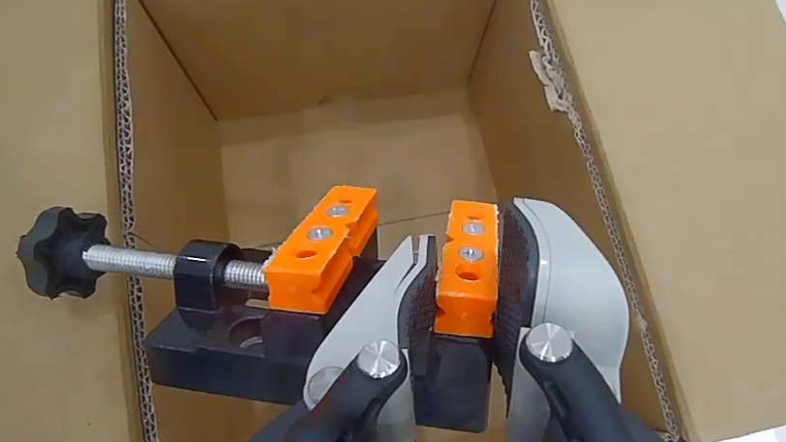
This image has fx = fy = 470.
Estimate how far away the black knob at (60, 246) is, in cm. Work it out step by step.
True size ≈ 3.2 cm
Edges: (53, 297), (67, 207)
Apparent size = √((67 − 53)² + (297 − 207)²) = 91 px
Depth = focal length × true size / apparent size = 470 × 3.2 / 91 = 16.5 cm
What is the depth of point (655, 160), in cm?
24.2
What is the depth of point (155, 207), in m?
0.237
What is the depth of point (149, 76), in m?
0.256
